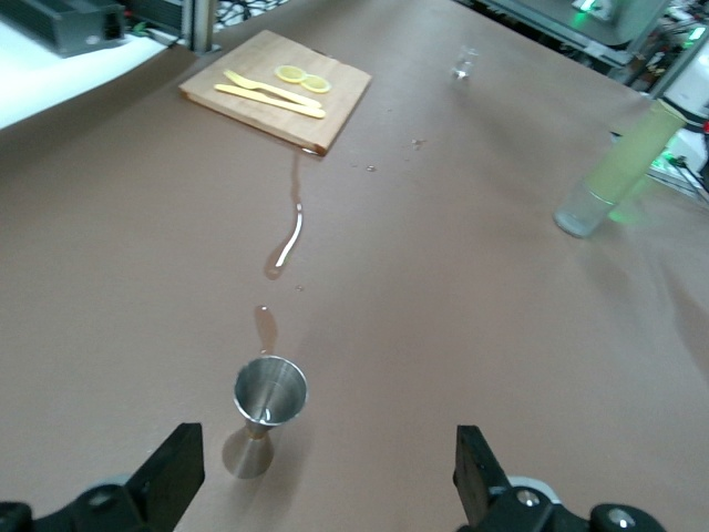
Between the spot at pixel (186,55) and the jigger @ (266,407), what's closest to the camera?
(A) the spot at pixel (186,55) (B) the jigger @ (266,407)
(B)
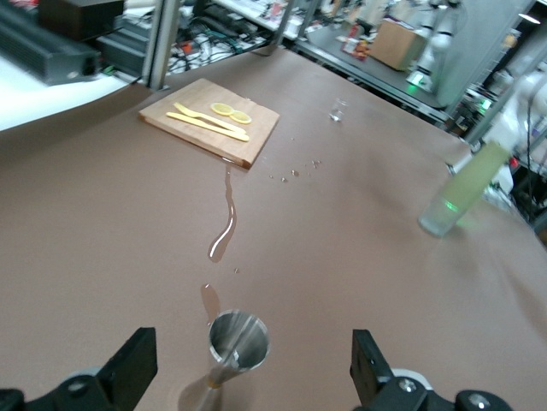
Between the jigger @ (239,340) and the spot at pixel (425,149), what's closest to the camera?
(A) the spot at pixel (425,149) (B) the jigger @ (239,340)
(B)
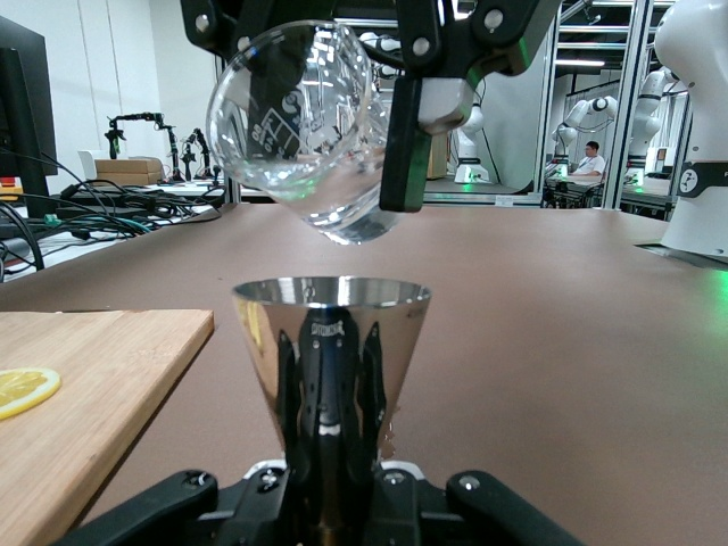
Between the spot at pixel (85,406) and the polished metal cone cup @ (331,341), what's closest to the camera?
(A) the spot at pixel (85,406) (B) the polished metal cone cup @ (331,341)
(B)
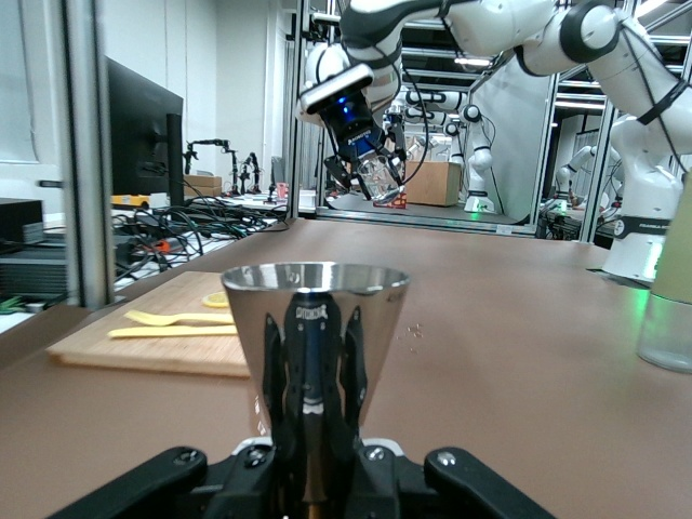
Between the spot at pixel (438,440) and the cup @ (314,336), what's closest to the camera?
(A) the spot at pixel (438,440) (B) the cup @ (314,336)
(B)
